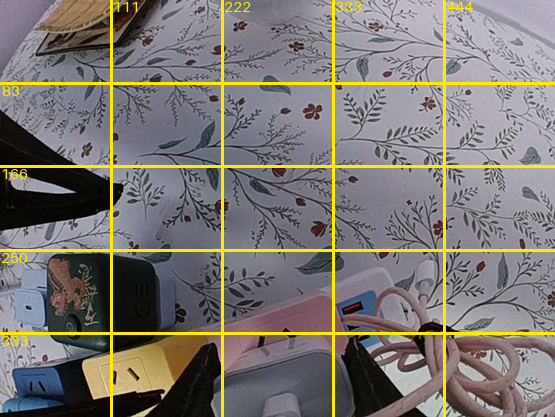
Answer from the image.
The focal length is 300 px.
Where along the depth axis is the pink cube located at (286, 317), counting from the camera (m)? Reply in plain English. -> In this image, the depth of the pink cube located at (286, 317) is roughly 0.122m.
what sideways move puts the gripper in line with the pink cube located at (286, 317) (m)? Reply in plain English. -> The lateral offset of the pink cube located at (286, 317) from the gripper fingertips is 0.002m to the right.
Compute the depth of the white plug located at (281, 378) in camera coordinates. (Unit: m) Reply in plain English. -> In this image, the depth of the white plug located at (281, 378) is roughly 0.080m.
